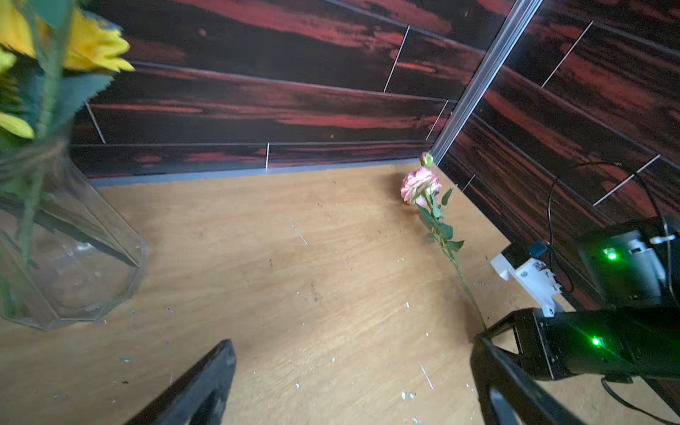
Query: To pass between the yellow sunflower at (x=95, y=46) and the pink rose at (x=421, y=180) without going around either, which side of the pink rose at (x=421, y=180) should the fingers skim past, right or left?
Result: left
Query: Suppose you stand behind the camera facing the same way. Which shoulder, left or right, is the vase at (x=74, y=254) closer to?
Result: left
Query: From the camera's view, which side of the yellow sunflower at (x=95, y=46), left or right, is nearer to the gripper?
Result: right
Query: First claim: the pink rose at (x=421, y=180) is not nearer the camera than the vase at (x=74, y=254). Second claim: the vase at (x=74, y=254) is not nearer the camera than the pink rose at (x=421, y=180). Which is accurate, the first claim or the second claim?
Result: the first claim
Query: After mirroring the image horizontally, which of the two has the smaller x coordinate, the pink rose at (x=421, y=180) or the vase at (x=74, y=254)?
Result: the pink rose
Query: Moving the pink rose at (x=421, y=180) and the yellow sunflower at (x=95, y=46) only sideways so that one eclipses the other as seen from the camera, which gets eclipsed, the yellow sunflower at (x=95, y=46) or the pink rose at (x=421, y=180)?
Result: the pink rose
